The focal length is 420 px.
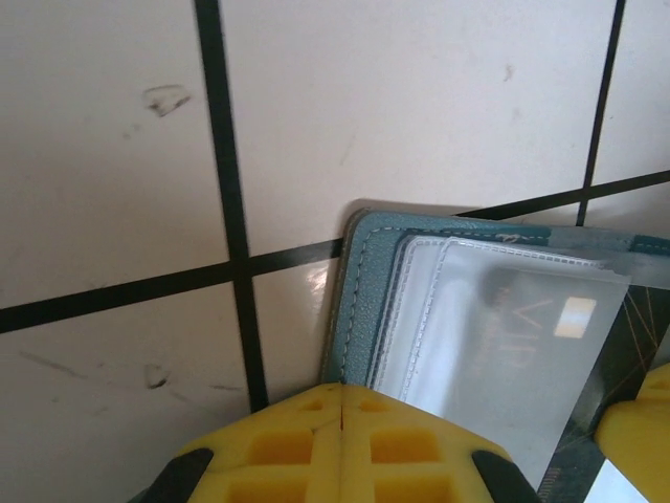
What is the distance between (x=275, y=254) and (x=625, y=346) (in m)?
0.10

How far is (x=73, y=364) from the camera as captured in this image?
2.71 inches

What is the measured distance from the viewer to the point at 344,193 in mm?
82

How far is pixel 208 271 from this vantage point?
0.244ft

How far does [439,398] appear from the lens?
10.3 cm

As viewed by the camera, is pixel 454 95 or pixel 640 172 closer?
pixel 454 95

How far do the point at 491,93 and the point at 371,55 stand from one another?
3.2 centimetres

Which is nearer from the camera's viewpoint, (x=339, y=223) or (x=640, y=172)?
(x=339, y=223)

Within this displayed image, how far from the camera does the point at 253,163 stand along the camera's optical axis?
0.07 m

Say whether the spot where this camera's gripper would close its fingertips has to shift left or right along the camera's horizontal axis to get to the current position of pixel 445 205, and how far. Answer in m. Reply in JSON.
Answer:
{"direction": "right", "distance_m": 0.024}

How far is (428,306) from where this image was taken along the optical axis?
0.09 m

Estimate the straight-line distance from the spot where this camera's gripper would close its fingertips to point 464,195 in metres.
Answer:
0.06

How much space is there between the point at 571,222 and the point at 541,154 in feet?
0.09

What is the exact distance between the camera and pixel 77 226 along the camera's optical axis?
2.47 inches

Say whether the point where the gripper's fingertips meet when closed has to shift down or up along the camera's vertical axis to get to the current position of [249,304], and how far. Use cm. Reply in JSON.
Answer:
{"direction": "up", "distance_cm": 2.4}

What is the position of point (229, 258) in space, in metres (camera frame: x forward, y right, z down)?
(0.075, -0.019, 0.001)

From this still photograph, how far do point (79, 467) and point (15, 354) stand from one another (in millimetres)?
26

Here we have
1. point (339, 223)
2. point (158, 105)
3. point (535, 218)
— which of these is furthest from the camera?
point (535, 218)

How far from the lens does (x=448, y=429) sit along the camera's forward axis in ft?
0.23

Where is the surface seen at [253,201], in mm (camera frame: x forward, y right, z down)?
(74, -14, -9)

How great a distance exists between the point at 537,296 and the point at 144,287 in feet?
0.29

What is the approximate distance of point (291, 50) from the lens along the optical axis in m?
0.07

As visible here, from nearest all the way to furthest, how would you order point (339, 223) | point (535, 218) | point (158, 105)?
point (158, 105), point (339, 223), point (535, 218)

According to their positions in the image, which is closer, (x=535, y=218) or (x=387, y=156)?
(x=387, y=156)

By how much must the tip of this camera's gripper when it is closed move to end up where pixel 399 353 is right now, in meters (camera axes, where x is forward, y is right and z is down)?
(0.000, 0.014, -0.012)

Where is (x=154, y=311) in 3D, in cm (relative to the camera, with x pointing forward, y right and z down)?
(7.2, -3.1, 1.0)
